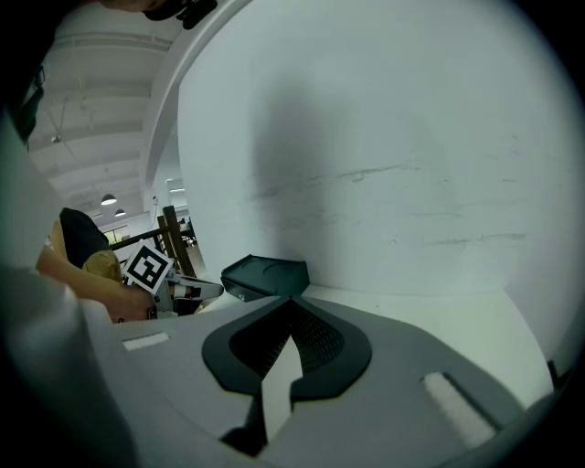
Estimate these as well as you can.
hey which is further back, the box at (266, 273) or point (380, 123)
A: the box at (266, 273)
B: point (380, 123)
A
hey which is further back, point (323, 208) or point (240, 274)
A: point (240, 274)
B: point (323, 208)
A
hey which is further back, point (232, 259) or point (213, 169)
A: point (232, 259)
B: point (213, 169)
A
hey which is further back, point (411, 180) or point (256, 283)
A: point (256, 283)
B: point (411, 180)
A
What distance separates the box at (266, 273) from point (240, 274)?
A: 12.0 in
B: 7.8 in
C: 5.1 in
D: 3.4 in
D
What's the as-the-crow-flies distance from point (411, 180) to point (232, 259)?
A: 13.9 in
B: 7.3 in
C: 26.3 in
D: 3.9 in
C
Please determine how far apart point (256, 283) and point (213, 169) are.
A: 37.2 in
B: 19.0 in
B
